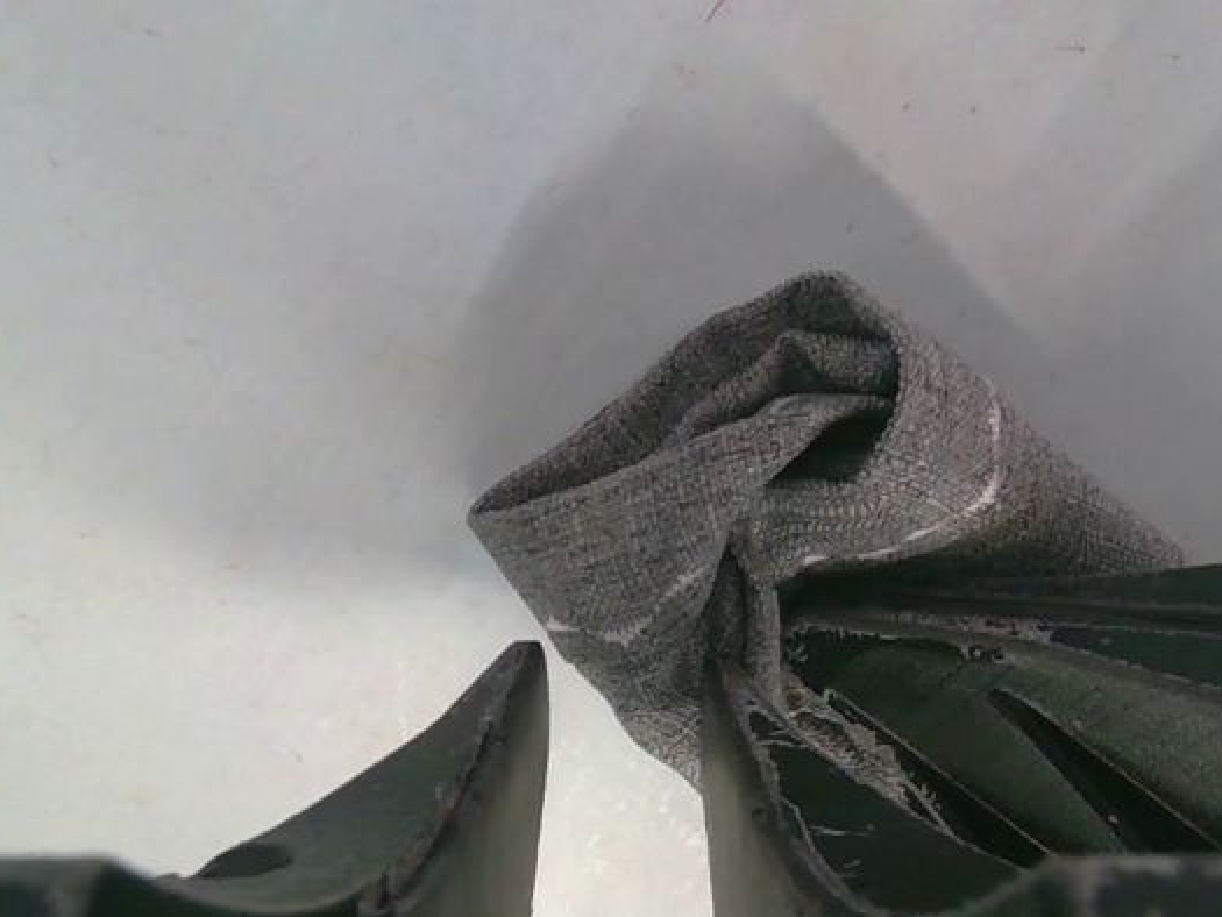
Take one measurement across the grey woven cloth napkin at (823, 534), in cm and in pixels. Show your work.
Physical span ≈ 6.9 cm
Endpoints: (615, 706), (994, 394)
Span in the image = √((994 − 615)² + (706 − 394)²) = 491 px
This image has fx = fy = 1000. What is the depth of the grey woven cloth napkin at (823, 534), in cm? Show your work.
Depth = focal length × physical span / span in the image = 1000 × 6.9 / 491 = 14.1 cm
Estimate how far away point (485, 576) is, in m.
0.162
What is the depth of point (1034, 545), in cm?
14.7
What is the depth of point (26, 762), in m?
0.155
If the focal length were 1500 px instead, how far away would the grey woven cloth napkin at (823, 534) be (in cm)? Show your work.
Depth = focal length × physical span / span in the image = 1500 × 6.9 / 491 = 21.1 cm
